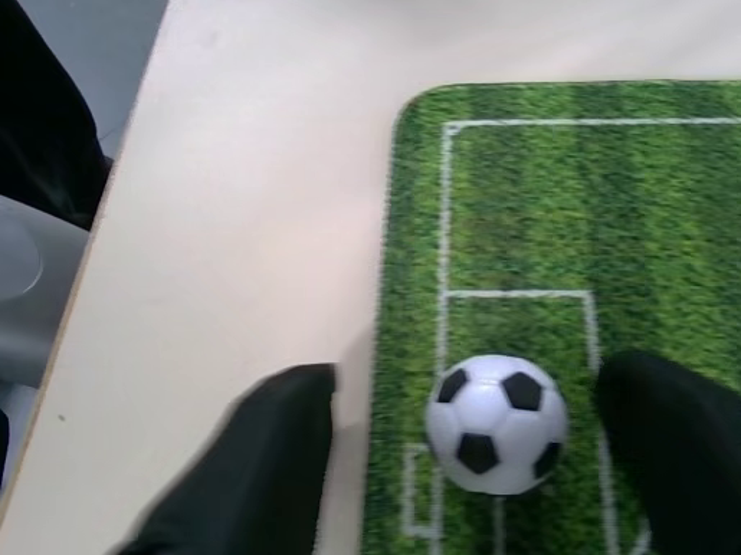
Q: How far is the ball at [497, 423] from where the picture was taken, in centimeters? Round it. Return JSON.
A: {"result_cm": 9}
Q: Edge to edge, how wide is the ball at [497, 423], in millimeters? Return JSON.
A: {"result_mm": 23}
